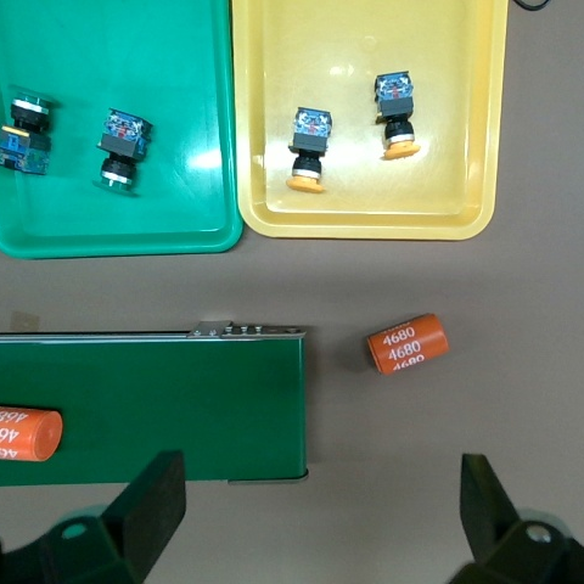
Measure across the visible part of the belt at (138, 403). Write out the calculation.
Actual size ≈ 28.2 cm
Edges: (17, 406), (306, 400)
Apparent size = √((306 - 17)² + (406 - 400)²) = 289 px
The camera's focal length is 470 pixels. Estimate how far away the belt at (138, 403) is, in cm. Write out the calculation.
Distance from the camera = focal length · actual size / apparent size = 470 · 28.2 / 289 = 45.9 cm
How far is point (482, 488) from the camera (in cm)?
12.4
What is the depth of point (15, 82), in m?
0.467
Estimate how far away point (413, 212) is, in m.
0.514
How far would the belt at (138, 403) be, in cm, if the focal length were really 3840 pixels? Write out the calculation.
Distance from the camera = focal length · actual size / apparent size = 3840 · 28.2 / 289 = 374.7 cm
